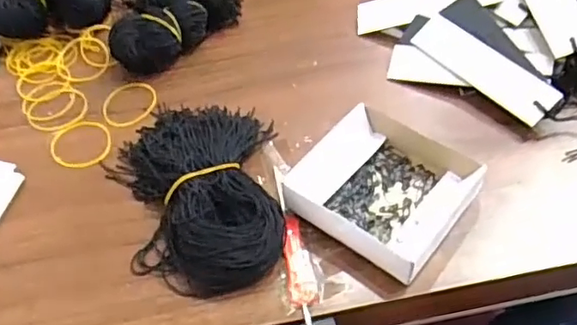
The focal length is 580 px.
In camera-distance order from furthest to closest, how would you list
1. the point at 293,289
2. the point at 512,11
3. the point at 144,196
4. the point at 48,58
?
the point at 48,58 > the point at 512,11 > the point at 144,196 > the point at 293,289

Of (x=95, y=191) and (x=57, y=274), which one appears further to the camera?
(x=95, y=191)

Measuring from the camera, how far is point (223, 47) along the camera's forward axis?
527 millimetres

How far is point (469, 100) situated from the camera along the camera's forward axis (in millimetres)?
464

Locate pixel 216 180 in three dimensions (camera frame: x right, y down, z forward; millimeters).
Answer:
(-49, 12, 398)

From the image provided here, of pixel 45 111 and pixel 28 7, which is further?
pixel 28 7

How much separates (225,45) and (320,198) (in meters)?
0.20

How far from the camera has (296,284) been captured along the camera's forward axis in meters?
0.37

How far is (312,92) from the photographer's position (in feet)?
1.61

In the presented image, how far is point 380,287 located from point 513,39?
0.764 ft

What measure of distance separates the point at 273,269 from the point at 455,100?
207 millimetres

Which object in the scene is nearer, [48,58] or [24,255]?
[24,255]

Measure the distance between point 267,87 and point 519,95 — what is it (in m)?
0.20

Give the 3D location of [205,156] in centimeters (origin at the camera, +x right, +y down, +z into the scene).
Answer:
(-5.9, -0.4, 41.6)

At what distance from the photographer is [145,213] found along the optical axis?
419mm

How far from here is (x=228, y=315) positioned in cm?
36.7

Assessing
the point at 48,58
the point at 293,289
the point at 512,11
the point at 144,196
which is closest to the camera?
the point at 293,289

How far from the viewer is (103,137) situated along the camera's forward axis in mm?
470

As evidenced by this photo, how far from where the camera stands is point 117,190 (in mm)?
436

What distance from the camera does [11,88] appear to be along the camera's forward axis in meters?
0.52

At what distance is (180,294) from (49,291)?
0.09 m

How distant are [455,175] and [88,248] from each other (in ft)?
0.86

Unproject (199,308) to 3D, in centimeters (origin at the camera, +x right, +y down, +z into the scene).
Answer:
(-5.7, 9.4, 37.3)
